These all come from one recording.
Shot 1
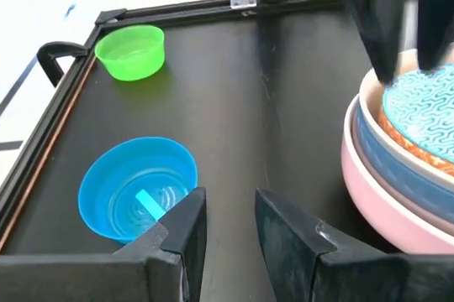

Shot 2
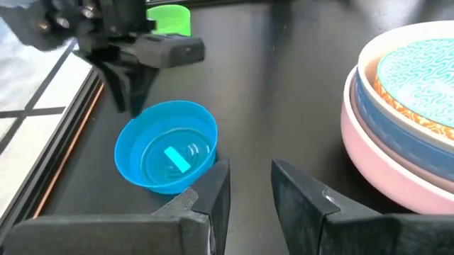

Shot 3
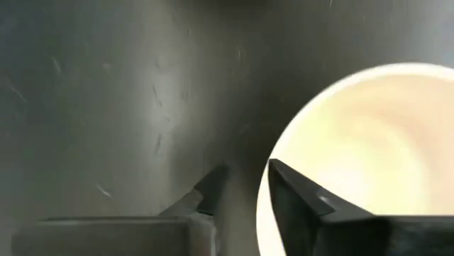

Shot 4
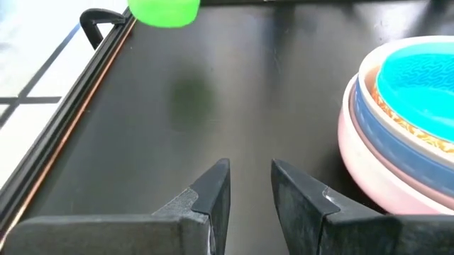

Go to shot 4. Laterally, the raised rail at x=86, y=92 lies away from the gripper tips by 0.23 m to the left.
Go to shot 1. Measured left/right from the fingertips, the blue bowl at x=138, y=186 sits 0.09 m to the left.
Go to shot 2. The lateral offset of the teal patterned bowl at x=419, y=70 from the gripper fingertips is 0.14 m to the right.
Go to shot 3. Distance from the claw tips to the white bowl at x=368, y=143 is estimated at 0.08 m.
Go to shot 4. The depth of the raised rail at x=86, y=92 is 0.35 m.
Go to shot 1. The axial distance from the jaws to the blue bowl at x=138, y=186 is 0.18 m.
